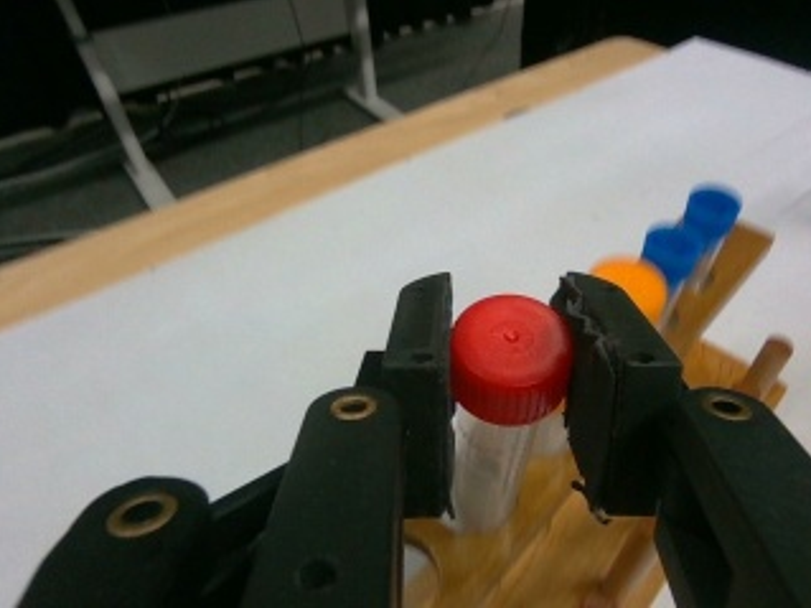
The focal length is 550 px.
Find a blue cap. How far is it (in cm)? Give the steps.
Location: (674, 245)
Edges: (650, 228), (693, 272)
Size in the image = √((693 − 650)² + (272 − 228)²) = 62 px
Actual size ≈ 1.8 cm
Depth = focal length × actual size ÷ size in the image = 550 × 1.8 ÷ 62 = 16.0 cm
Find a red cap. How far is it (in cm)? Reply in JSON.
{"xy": [509, 334], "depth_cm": 8.8}
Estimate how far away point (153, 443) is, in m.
0.254
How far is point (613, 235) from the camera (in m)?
0.363
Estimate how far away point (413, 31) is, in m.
2.336
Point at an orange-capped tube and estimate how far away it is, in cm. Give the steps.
Location: (629, 270)
Edges: (608, 257), (665, 303)
Size in the image = √((665 − 608)² + (303 − 257)²) = 73 px
Actual size ≈ 1.9 cm
Depth = focal length × actual size ÷ size in the image = 550 × 1.9 ÷ 73 = 14.3 cm
